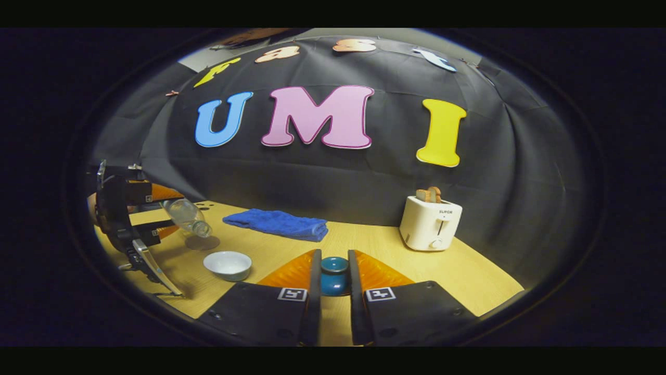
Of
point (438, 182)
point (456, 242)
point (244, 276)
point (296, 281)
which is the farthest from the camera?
point (438, 182)

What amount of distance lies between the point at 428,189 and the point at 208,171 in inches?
37.41

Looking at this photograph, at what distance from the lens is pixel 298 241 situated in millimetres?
395

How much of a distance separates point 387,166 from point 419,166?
0.120 metres

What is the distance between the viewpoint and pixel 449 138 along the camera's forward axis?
1.330 ft

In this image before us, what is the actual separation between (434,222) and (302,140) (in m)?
0.485

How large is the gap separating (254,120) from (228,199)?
418 mm

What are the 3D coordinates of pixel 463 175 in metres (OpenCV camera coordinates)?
(0.526, -0.113, 0.446)

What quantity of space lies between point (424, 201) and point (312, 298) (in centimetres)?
43.6

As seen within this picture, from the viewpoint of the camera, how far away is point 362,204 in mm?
545

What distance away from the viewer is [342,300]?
0.191 metres

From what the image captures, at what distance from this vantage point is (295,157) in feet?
1.658

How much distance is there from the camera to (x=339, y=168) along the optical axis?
0.507 metres

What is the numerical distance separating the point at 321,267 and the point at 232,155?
2.095 ft

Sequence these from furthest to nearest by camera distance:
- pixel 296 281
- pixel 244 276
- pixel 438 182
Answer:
pixel 438 182
pixel 244 276
pixel 296 281

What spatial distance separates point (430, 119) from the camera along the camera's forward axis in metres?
0.396

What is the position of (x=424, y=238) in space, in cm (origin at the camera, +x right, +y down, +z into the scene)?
(24.1, 11.6, 35.0)

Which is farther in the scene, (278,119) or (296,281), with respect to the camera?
(278,119)

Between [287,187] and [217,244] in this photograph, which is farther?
[287,187]

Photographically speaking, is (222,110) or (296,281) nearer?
(296,281)

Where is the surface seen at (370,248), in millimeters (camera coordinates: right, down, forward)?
(95, 142, 382)

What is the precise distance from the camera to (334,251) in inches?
14.03

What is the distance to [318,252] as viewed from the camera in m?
0.137
